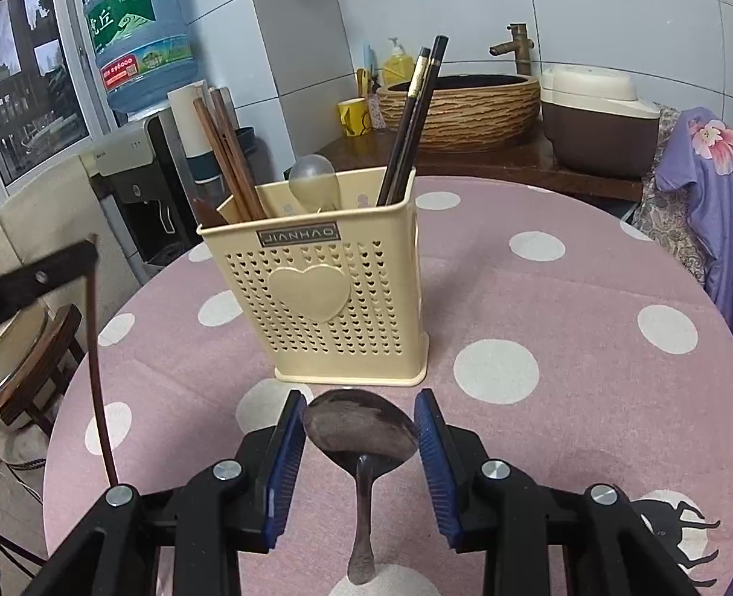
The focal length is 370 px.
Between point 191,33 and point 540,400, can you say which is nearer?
point 540,400

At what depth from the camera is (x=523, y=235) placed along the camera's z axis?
432 mm

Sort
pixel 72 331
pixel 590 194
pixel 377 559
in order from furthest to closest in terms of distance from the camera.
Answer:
1. pixel 590 194
2. pixel 72 331
3. pixel 377 559

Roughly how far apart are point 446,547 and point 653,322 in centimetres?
27.6

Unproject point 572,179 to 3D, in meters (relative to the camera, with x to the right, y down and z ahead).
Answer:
(0.368, -0.213, 0.568)

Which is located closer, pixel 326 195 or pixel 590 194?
pixel 326 195

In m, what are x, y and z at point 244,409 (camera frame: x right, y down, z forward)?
(-0.104, 0.095, 0.296)

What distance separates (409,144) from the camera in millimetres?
228

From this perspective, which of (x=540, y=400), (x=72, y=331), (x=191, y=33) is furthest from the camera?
(x=191, y=33)

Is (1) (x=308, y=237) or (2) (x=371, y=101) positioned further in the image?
(2) (x=371, y=101)

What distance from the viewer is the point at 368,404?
121 mm

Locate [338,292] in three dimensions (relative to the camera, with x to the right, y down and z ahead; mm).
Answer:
(-18, -4, 238)

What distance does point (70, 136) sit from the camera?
2.465ft

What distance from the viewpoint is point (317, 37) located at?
0.86 meters

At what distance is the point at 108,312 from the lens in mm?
925

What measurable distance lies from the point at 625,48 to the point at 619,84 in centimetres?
50.2

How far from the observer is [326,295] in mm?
242

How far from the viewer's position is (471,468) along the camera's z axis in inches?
3.19

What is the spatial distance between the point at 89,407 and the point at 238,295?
267 mm

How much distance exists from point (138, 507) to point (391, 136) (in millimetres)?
994

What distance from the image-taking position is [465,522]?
0.07m

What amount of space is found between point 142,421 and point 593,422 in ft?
1.29

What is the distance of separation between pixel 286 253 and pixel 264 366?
151mm
